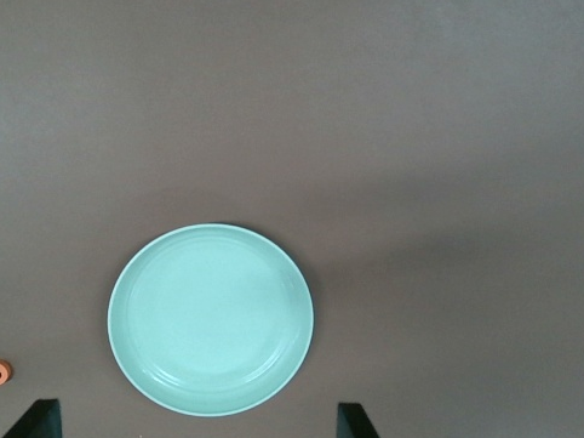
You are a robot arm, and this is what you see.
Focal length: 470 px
Along the tool's pointing axis, how far past the tip is the blue plate seen at (211, 309) in m?
Answer:
About 0.308 m
